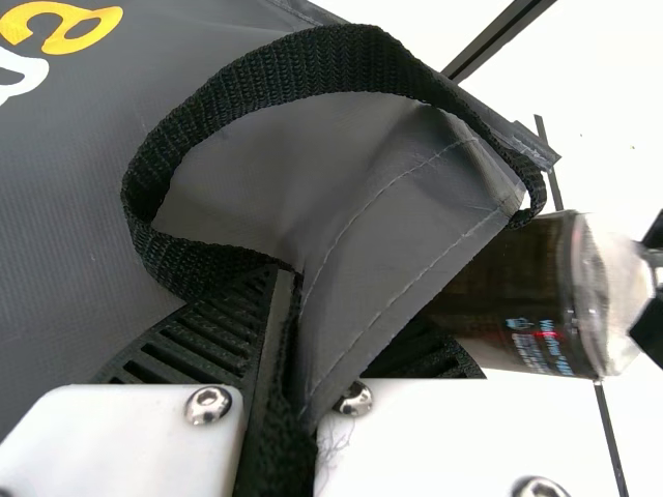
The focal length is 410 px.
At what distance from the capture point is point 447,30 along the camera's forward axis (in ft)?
1.36

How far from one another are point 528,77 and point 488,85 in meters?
0.05

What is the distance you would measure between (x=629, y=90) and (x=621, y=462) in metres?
0.48

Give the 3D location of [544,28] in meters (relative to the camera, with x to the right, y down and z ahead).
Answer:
(0.223, -0.224, 0.420)

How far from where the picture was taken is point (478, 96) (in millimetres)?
531

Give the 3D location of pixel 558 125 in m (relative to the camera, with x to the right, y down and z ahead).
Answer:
(0.340, -0.174, 0.599)

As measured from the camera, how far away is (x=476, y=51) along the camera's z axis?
44.2 centimetres

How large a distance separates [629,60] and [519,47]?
154 mm

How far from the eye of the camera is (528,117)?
0.57m

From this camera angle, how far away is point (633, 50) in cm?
46.3

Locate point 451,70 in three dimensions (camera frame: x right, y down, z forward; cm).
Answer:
(14.1, -20.1, 47.3)

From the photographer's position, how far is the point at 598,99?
1.843 ft

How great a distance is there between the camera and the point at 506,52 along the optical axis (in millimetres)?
450

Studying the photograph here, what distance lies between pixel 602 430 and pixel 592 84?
0.43 m

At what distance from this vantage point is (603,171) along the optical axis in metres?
0.62

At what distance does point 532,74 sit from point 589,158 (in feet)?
0.67

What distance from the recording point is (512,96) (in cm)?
54.0

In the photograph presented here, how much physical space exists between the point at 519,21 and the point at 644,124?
396 mm
